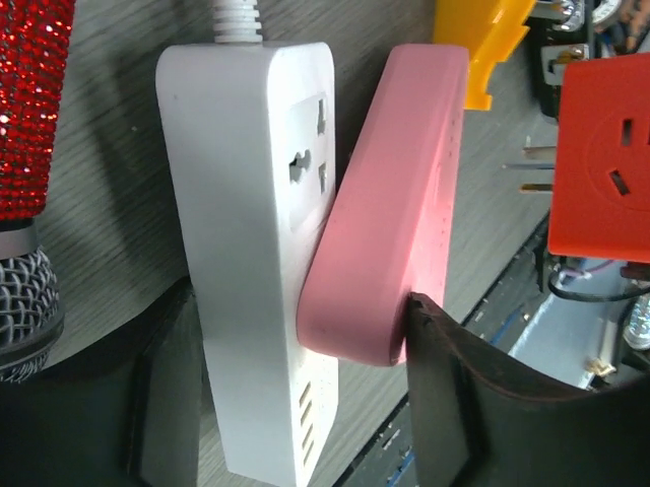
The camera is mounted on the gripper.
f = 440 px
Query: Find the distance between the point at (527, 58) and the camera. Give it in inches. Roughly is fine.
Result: I'd estimate 11 inches.
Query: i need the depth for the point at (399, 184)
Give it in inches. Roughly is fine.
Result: 6 inches from the camera.
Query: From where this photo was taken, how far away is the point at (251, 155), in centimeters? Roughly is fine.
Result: That's 11 centimeters.
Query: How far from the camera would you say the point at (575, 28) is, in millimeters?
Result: About 232 millimeters.
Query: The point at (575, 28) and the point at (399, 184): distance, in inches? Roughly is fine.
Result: Just about 7 inches.
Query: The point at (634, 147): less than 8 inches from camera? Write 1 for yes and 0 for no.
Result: 1
